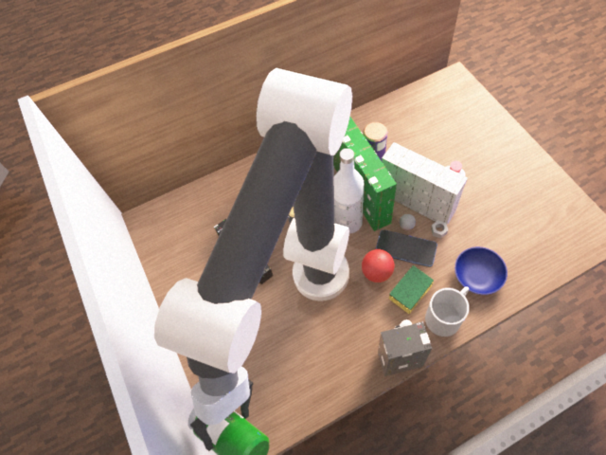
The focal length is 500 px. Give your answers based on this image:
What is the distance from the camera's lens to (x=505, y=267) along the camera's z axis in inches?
48.36

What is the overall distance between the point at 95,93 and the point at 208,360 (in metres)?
0.75

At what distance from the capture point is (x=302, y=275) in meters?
1.26

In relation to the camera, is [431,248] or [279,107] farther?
[431,248]

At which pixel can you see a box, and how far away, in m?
[424, 184], 1.237 m

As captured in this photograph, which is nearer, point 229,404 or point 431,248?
point 229,404

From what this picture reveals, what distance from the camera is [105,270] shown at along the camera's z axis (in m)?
0.96

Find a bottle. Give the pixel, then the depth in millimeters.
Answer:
(348, 193), 1180 millimeters

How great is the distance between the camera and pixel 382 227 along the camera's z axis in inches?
52.99

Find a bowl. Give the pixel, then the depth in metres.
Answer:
(481, 270), 1.258 metres

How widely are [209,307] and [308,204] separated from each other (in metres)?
0.30

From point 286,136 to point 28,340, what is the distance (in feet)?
5.70

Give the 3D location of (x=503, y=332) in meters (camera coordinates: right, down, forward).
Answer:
(0.757, 0.395, 1.858)

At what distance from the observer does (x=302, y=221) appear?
3.271ft

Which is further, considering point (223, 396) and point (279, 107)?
point (223, 396)

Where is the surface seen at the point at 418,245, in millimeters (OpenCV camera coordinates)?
(304, 46, 1304)

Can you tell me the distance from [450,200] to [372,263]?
0.816 ft

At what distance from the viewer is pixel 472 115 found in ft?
4.94

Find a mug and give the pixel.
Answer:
[447,311]

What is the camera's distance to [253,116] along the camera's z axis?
1.47 m

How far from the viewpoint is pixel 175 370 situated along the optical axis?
3.707 feet
